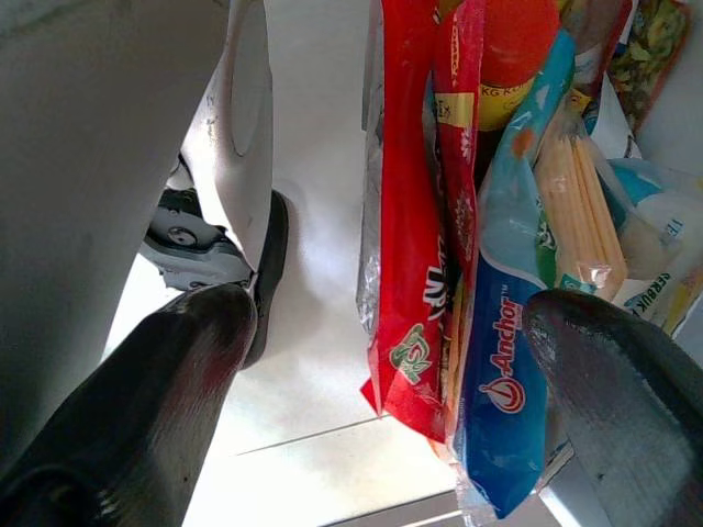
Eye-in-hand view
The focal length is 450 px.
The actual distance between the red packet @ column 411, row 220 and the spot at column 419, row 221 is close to 0.1 inches.
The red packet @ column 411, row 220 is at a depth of 6.4 inches.
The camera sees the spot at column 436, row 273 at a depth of 6.3 inches.
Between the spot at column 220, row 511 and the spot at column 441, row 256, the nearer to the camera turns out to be the spot at column 441, row 256.
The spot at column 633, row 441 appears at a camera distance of 2.7 inches.
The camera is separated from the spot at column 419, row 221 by 6.3 inches.
